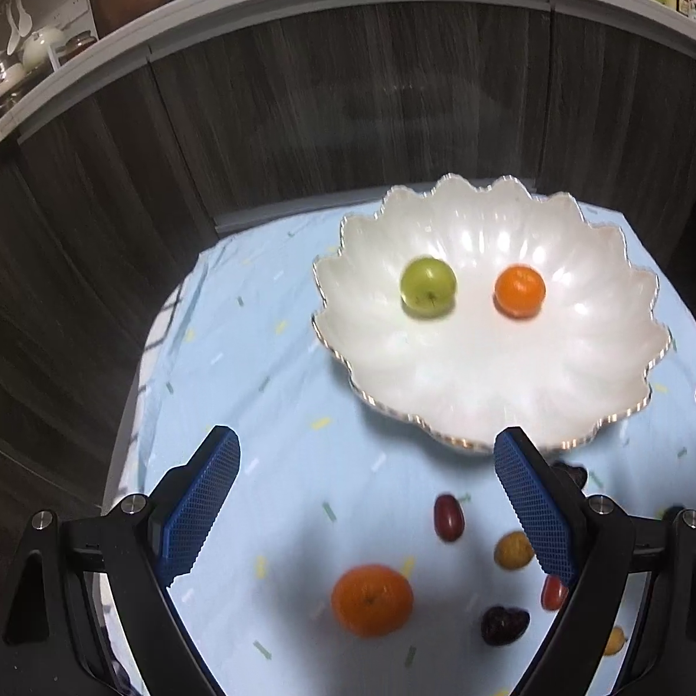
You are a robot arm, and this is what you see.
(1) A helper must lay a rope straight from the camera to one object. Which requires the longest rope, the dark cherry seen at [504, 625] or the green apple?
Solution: the green apple
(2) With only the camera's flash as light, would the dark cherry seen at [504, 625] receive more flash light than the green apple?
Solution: yes
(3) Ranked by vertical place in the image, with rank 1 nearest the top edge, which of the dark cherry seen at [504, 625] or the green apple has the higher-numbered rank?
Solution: the dark cherry
